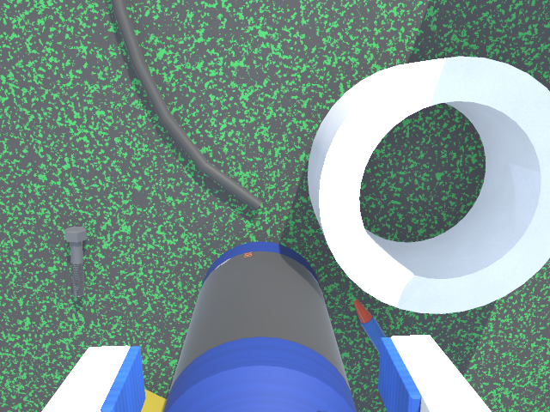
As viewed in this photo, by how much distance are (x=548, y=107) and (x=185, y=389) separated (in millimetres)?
171

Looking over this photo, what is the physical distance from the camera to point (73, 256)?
0.233 m

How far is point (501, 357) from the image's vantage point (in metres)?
0.264

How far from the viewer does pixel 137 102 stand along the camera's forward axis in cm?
22.2

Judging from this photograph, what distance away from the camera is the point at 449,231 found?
242mm

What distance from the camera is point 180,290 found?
0.248 meters

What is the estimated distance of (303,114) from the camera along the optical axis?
8.87 inches

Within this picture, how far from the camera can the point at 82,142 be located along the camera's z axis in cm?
22.6

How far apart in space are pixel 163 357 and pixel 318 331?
0.416 ft

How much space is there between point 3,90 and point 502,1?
243 mm

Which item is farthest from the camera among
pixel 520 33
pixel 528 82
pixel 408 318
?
pixel 408 318

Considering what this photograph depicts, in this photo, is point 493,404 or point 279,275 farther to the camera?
point 493,404

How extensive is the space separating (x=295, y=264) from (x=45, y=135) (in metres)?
0.139

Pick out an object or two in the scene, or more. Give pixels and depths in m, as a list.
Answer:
- bottle (260, 339): 0.148 m
- bolt (76, 257): 0.234 m

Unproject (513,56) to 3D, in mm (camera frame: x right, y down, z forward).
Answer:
(116, -73, 221)

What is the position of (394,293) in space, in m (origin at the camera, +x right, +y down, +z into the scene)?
(0.052, 0.038, 0.199)

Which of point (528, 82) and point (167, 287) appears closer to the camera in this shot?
point (528, 82)

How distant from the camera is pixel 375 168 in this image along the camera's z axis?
233 millimetres
